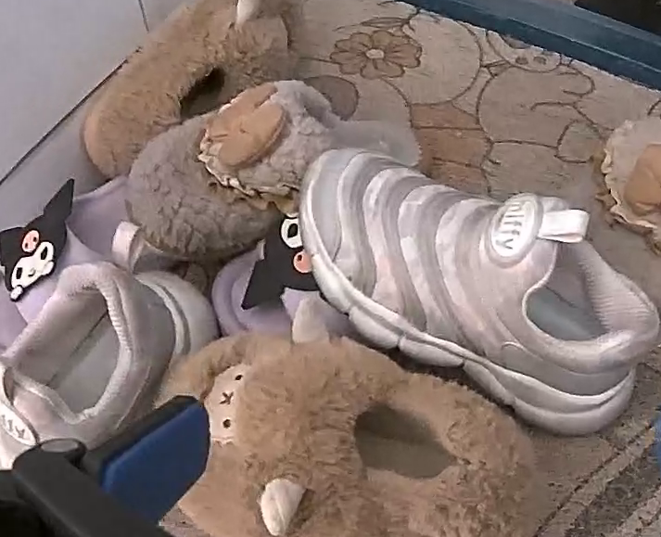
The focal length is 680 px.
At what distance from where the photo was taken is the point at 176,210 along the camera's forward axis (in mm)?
456

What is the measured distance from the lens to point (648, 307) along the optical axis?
37.4 centimetres

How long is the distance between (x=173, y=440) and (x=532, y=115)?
0.558m

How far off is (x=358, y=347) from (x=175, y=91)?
0.255m

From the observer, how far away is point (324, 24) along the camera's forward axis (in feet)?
2.307

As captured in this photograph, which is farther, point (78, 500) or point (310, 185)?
point (310, 185)

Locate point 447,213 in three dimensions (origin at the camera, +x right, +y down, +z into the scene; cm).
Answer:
(6.6, -3.1, 38.9)

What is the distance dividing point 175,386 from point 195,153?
16.9cm

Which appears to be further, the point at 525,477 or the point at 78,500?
the point at 525,477

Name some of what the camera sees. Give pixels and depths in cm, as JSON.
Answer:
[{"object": "blue door threshold", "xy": [624, 35], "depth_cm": 64.2}, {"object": "purple Kuromi slide", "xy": [262, 290], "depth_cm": 45.7}]

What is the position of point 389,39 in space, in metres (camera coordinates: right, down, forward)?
(0.056, -0.232, 0.678)

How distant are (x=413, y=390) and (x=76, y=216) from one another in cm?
30.1

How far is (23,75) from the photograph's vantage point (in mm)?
460

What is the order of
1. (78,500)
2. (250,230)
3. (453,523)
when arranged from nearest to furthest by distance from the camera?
(78,500), (453,523), (250,230)

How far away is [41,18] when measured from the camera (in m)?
0.448

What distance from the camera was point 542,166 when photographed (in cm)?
56.7

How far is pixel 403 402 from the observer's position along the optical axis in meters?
0.373

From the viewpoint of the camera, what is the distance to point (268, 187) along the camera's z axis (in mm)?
451
